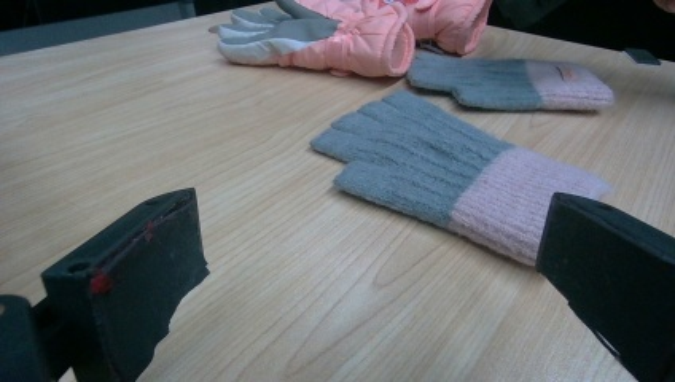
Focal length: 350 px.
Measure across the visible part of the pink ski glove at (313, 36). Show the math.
Physical size ≈ 20.0 cm
Edges: (218, 33), (412, 41)
Size in pixels = sqrt((412 - 218)^2 + (41 - 33)^2) = 194 px
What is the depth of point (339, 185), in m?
0.194
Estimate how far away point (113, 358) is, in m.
0.060
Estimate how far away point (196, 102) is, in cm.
28.5
